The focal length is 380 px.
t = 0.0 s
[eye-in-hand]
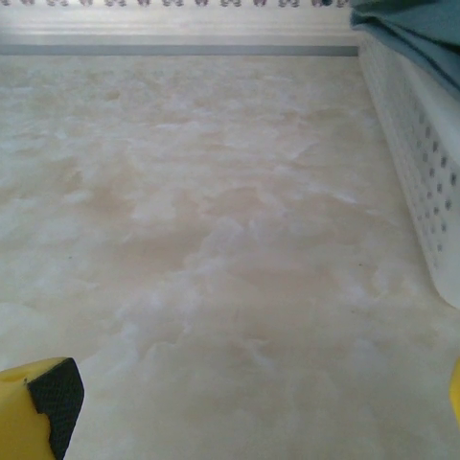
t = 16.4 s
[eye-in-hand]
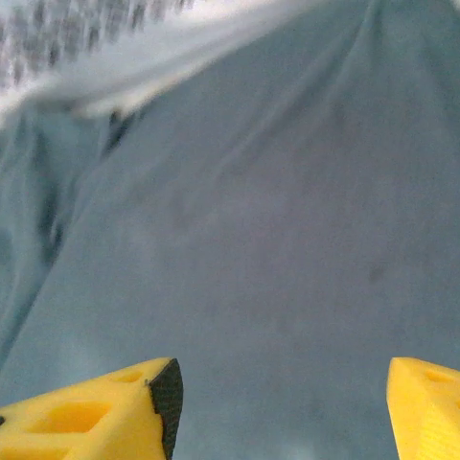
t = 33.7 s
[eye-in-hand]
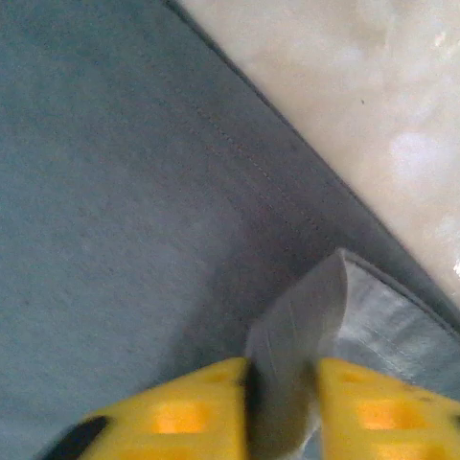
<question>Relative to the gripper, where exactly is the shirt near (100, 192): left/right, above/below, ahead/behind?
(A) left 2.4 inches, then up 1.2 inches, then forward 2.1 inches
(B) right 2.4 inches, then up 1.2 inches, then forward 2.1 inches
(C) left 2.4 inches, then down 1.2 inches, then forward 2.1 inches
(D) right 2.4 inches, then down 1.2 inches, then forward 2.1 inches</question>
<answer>A</answer>
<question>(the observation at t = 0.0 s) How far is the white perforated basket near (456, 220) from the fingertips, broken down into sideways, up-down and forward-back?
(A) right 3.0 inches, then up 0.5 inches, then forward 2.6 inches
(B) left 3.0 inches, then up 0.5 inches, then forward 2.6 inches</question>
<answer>A</answer>
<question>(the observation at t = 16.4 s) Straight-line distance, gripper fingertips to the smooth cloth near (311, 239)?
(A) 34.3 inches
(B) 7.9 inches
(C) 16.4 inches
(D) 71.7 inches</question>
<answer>B</answer>
